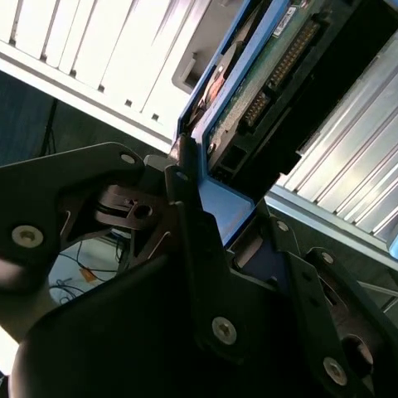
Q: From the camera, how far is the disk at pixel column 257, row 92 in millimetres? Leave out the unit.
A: 123
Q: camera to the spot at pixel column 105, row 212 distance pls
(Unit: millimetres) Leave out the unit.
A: 108
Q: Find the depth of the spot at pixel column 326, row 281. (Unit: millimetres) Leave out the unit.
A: 119
